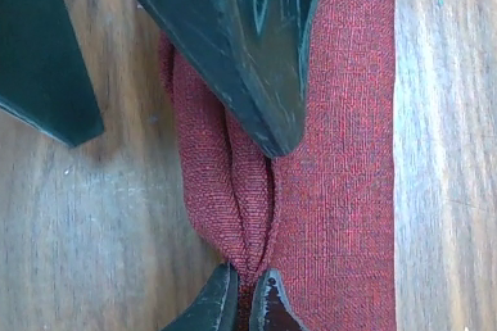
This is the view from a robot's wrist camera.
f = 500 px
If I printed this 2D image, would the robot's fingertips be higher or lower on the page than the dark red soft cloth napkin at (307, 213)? lower
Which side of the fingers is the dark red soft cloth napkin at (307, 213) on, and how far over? right by 0.017 m
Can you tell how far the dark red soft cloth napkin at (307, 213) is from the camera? around 0.150 m
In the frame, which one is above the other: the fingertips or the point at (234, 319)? the fingertips
